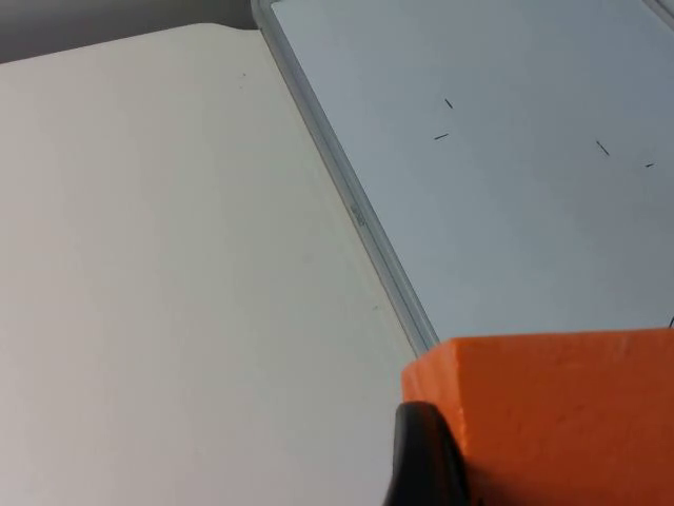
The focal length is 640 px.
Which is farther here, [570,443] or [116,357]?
[116,357]

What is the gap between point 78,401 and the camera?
0.420 metres

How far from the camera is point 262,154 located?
1.803 feet

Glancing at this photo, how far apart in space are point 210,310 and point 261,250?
6.3 cm

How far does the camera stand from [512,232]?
49.8cm

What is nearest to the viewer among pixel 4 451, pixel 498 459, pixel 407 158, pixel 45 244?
pixel 498 459

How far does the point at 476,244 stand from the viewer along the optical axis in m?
0.492

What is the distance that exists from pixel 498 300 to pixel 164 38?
0.415m

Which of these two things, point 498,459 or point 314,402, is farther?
point 314,402

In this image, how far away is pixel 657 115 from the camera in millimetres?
577

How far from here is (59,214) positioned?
508 mm

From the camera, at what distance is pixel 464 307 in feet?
1.512

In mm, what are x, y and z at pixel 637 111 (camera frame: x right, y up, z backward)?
(264, 136, -579)

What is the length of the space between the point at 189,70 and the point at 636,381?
0.572 metres

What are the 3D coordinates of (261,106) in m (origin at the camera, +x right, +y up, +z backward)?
(-0.071, 0.142, -0.583)

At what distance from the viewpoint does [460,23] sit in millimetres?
647

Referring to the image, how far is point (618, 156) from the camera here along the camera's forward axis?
546 millimetres

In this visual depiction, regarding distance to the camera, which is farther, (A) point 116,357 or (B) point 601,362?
(A) point 116,357

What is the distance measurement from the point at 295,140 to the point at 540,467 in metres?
0.480

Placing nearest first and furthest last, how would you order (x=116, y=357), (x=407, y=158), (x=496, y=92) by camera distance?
(x=116, y=357), (x=407, y=158), (x=496, y=92)

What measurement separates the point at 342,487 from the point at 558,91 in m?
0.404

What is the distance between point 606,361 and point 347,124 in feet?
1.549

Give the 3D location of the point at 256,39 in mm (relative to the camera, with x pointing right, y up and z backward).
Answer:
(-83, 221, -638)
